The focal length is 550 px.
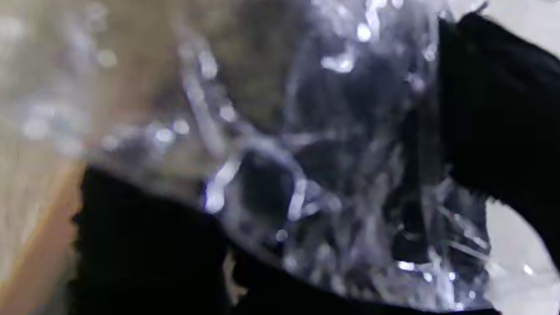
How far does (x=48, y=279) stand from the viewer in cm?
47.4

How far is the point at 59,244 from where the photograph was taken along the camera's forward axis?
47.9 centimetres

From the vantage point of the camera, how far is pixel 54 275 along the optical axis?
0.476m

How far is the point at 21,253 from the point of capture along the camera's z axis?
46.6cm

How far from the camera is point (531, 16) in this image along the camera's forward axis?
64.5cm
